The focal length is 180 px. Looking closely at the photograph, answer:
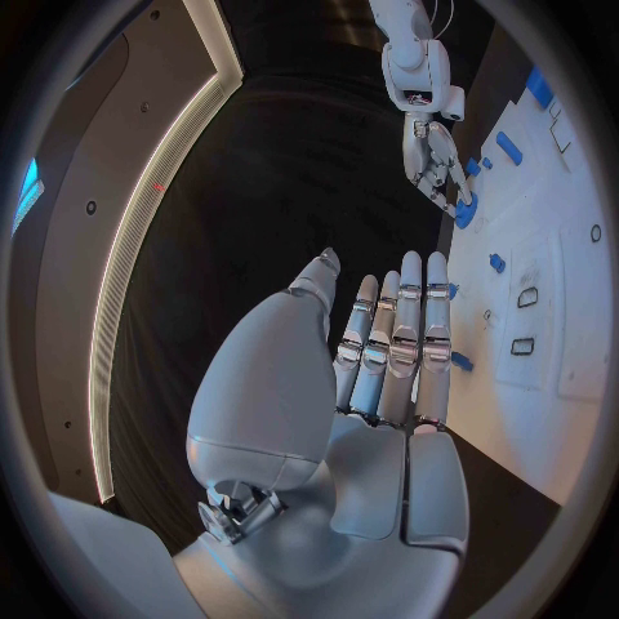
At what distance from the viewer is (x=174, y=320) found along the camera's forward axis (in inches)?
25.72

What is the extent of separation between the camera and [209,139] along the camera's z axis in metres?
0.84

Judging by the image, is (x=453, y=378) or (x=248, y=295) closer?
(x=453, y=378)

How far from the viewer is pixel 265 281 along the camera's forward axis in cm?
62.1

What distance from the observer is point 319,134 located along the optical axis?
69.5cm

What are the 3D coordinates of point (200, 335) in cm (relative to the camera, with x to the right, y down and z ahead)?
(-45.5, 8.3, 62.4)

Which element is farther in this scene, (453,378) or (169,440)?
(169,440)

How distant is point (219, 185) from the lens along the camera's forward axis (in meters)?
0.74

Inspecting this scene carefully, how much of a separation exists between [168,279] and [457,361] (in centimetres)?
105.4

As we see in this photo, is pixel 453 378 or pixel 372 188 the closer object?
pixel 453 378

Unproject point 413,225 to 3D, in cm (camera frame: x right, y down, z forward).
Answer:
(38.0, -25.9, 57.2)

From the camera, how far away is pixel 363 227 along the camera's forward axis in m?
0.60

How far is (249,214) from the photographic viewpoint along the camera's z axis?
26.57 inches

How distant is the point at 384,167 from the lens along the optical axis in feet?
2.05

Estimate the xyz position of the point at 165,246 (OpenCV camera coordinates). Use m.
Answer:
(-0.810, -0.279, 0.740)

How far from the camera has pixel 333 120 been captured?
2.301 feet

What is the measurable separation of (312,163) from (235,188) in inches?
14.76

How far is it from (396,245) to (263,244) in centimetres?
49.4

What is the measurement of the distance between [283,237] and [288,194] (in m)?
0.17

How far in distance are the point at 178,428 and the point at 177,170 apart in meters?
1.29

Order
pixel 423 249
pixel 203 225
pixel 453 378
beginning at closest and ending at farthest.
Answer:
pixel 453 378, pixel 423 249, pixel 203 225

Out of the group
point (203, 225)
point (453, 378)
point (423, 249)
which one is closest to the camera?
point (453, 378)

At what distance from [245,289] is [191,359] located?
33.7 centimetres
